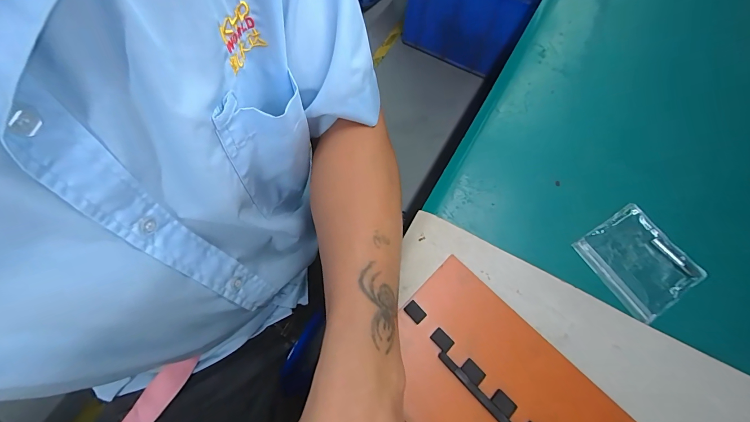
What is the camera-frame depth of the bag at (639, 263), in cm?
27.2
